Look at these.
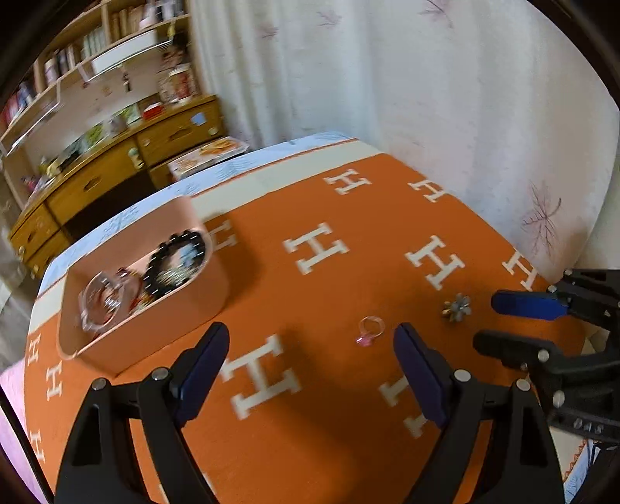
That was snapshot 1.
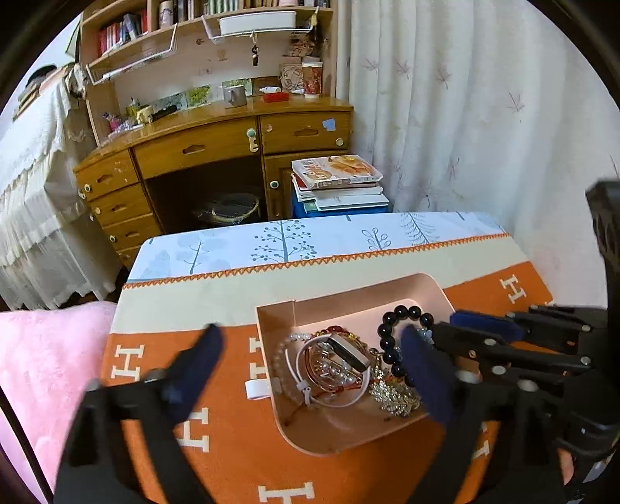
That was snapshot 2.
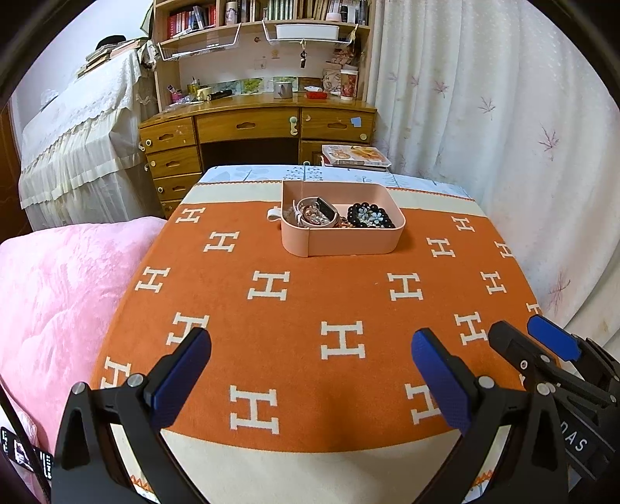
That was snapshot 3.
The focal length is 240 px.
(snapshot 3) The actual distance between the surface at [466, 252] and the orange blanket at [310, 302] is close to 287 millimeters.
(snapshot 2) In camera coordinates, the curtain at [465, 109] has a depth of 347 millimeters.
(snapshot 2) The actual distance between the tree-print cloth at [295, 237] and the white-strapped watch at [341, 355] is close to 189 millimeters.
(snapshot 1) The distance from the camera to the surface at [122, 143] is 597 millimeters.
